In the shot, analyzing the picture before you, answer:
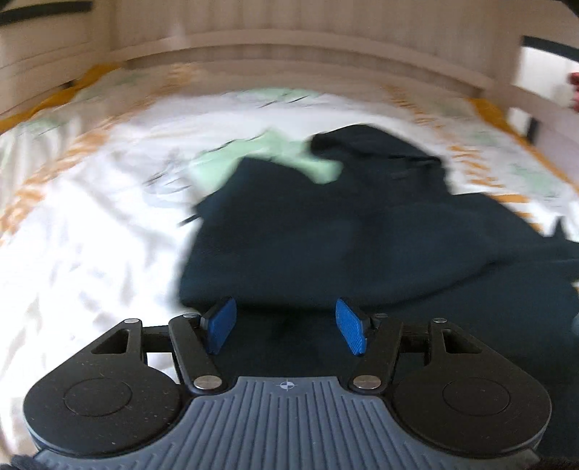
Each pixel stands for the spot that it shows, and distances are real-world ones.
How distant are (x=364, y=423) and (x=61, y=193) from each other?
0.466 meters

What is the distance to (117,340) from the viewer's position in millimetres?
79

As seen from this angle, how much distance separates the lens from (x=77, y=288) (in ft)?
0.619

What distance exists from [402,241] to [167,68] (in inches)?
44.36

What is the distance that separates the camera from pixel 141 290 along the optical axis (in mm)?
205

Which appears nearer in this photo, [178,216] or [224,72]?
[178,216]

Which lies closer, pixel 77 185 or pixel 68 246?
pixel 68 246

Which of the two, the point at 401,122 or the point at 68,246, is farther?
the point at 401,122

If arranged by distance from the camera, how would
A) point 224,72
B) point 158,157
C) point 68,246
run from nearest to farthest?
point 68,246 → point 158,157 → point 224,72

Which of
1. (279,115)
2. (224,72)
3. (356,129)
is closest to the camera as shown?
(356,129)

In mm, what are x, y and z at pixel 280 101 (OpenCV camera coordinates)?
(-16, -376, 655)

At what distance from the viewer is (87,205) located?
0.282m

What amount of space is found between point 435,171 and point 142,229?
41.4cm

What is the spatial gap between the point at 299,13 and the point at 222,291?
115.4cm

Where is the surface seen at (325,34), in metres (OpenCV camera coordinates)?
(0.156, -0.837, 0.840)

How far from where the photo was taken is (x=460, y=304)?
0.200m

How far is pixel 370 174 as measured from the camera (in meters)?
0.348

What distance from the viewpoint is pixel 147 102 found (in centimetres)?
67.4

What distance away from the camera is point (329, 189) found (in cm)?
31.1

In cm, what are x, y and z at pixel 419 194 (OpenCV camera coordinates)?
(17.9, -6.3, 32.5)

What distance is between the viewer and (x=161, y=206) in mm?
286

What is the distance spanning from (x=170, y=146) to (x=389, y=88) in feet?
2.854

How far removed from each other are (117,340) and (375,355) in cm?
8.8
